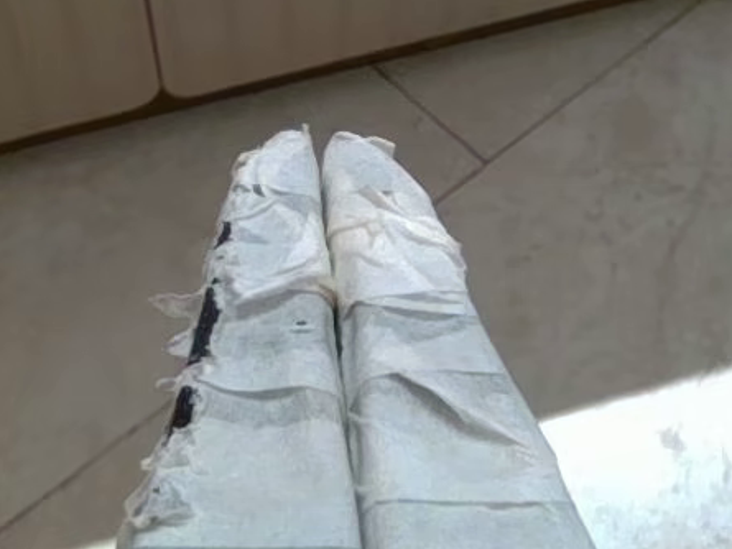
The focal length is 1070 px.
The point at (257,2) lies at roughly 81.0 centimetres from the camera.
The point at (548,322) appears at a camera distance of 85.1 centimetres.
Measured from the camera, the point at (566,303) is 86.0 centimetres away.
